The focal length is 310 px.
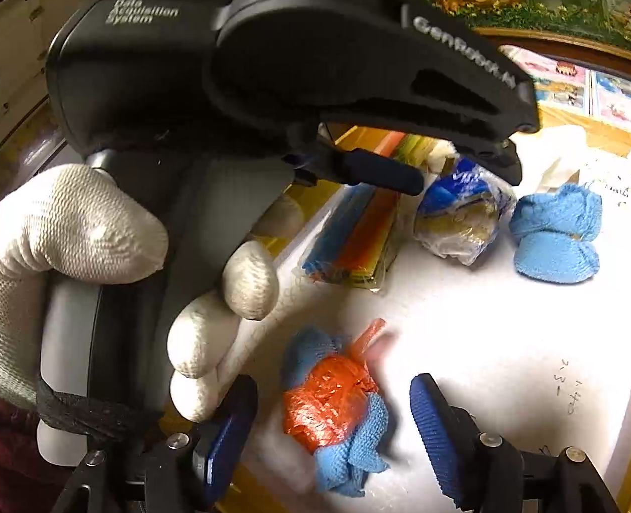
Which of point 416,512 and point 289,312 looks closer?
point 416,512

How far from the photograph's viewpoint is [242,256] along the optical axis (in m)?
0.083

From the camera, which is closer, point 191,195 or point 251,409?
point 191,195

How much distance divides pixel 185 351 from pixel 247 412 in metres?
0.037

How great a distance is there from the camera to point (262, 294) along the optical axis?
0.081 metres

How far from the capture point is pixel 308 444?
0.094 meters

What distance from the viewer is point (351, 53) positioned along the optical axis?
48 millimetres

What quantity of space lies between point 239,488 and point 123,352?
3.36 inches

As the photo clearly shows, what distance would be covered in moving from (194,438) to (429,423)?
7.2 cm

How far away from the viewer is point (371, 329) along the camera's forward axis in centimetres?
12.9

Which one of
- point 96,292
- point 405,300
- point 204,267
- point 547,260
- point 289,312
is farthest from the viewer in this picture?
point 289,312

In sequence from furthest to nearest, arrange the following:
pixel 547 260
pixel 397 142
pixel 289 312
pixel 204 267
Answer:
pixel 397 142
pixel 289 312
pixel 547 260
pixel 204 267

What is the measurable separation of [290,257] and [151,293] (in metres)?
0.127

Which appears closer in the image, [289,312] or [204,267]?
[204,267]

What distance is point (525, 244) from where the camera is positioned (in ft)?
0.364

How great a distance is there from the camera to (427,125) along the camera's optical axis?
71 mm

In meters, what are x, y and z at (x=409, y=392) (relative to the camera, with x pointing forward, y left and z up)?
(0.102, -0.035, -0.050)

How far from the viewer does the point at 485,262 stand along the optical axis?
0.440ft

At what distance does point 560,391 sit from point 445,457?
60 mm

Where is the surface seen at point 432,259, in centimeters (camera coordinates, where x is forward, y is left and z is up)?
(14.8, -5.9, -0.1)

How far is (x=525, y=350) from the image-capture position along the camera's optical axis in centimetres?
9.9

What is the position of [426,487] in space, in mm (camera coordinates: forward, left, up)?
(80, -38, -79)
